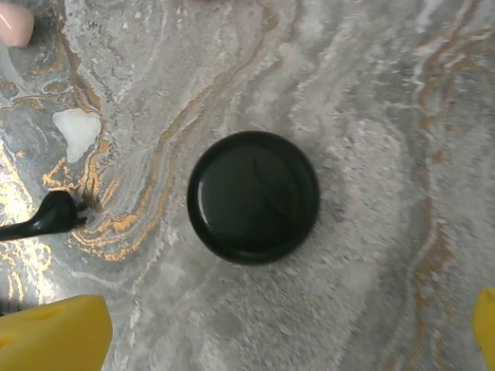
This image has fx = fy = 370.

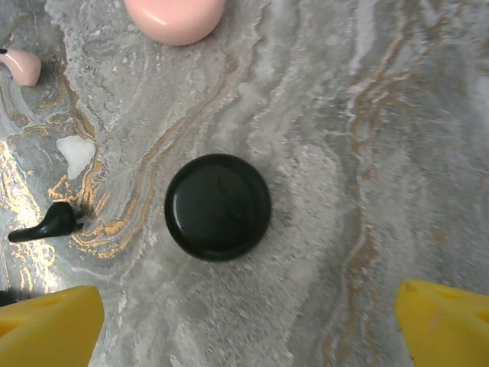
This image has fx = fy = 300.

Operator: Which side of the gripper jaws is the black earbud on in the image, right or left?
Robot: left
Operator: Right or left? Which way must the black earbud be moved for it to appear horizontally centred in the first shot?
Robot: right
